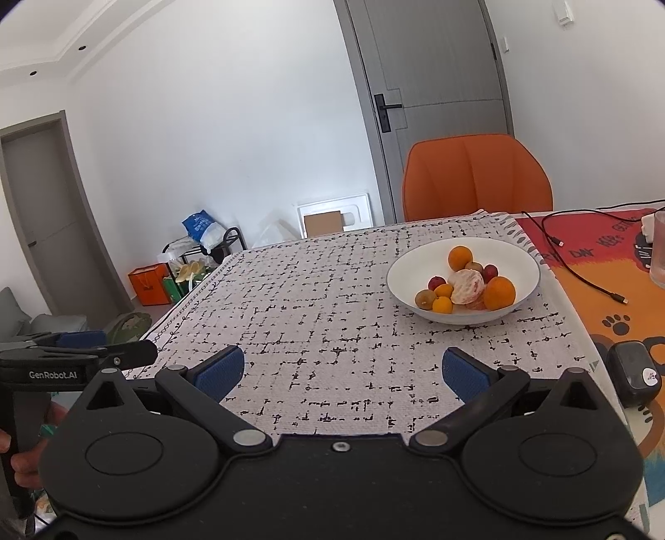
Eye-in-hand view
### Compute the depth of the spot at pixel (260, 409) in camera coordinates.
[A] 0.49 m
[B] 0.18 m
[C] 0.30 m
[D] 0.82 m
C

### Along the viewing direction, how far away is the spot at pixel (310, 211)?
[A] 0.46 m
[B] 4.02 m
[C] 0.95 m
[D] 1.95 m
D

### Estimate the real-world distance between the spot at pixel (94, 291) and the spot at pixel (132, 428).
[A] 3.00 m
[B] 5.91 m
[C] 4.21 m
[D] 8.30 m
A

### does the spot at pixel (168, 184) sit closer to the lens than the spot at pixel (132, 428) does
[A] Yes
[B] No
B

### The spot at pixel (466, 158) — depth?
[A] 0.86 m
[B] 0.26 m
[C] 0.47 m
A

